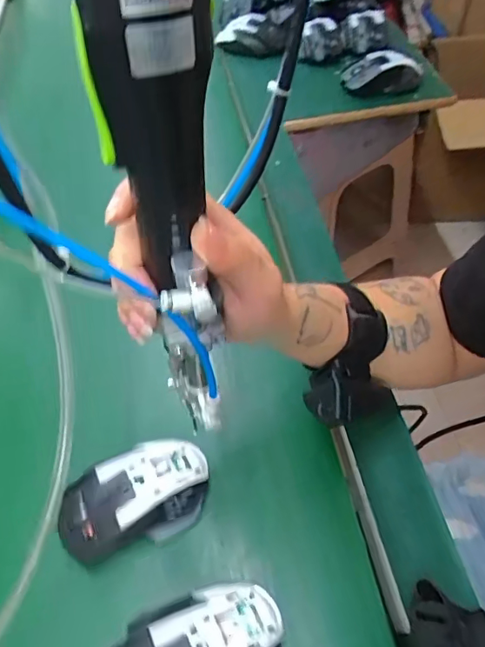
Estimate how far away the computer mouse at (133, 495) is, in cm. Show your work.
Edges: (58, 536), (207, 466)
Physical size ≈ 12.5 cm
Apparent size = √((207 − 58)² + (536 − 466)²) = 165 px
Focal length ≈ 520 px
Distance = focal length × physical size ÷ apparent size = 520 × 12.5 ÷ 165 = 39.4 cm
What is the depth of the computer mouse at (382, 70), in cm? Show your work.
Edges: (340, 76), (422, 69)
Physical size ≈ 11.9 cm
Apparent size = √((422 − 340)² + (76 − 69)²) = 82 px
Distance = focal length × physical size ÷ apparent size = 520 × 11.9 ÷ 82 = 75.5 cm
